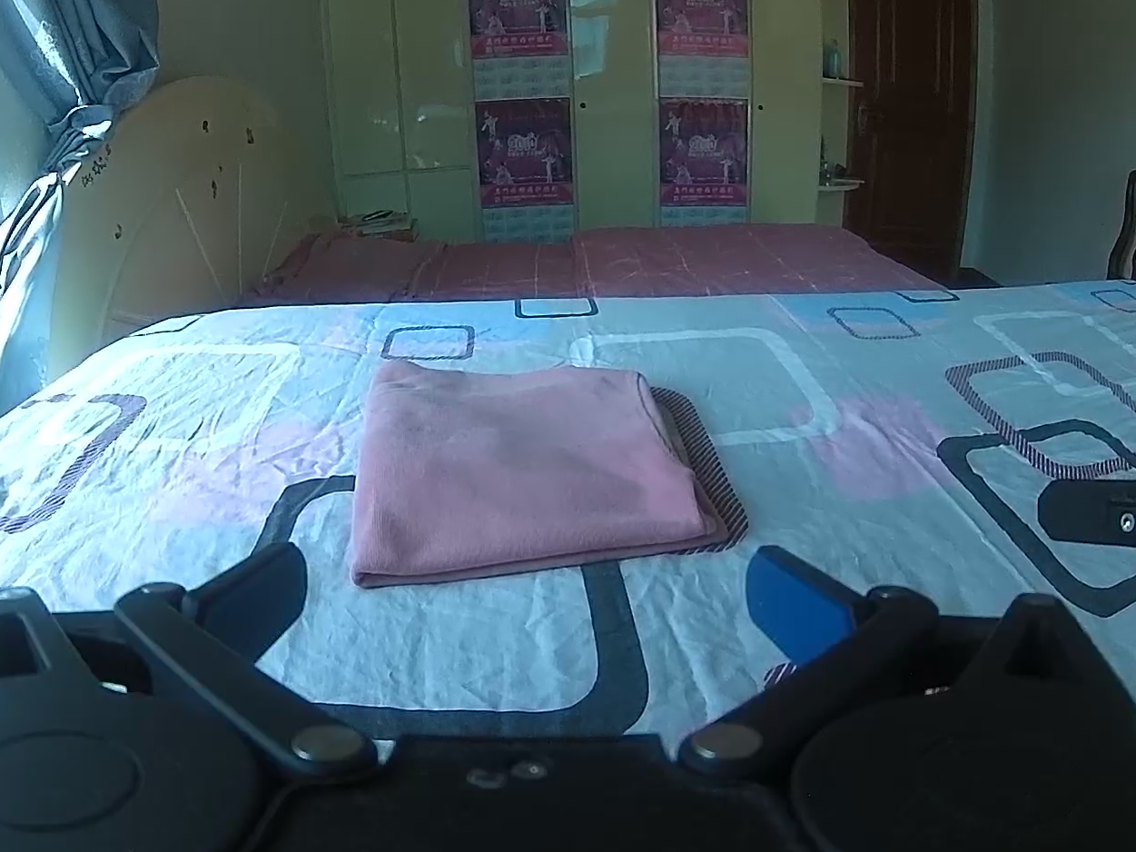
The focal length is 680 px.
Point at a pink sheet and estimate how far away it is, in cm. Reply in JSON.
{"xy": [482, 475], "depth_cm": 47.2}
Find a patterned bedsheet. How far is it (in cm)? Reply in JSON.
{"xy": [891, 438], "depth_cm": 56.0}
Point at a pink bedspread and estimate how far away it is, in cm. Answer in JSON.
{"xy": [760, 257], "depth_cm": 188.5}
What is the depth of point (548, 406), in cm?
58.8
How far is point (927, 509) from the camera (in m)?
0.462
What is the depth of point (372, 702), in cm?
33.1
